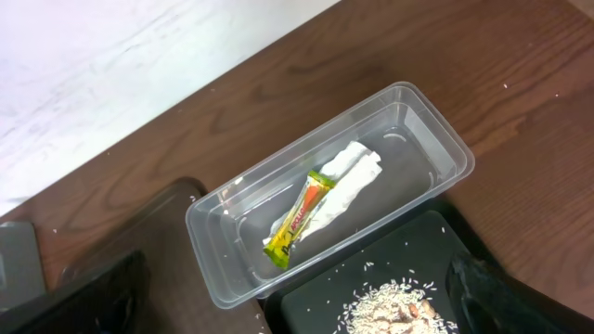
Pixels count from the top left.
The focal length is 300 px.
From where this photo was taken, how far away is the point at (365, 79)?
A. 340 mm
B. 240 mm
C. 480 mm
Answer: C
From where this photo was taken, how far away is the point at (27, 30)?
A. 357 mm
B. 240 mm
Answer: A
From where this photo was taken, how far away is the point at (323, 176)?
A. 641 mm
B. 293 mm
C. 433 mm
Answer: C
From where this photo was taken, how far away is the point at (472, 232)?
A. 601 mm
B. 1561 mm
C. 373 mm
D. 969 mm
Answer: C
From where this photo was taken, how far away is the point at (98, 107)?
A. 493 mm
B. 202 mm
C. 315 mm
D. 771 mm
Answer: A
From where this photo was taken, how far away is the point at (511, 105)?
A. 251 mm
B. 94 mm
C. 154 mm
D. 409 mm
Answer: D
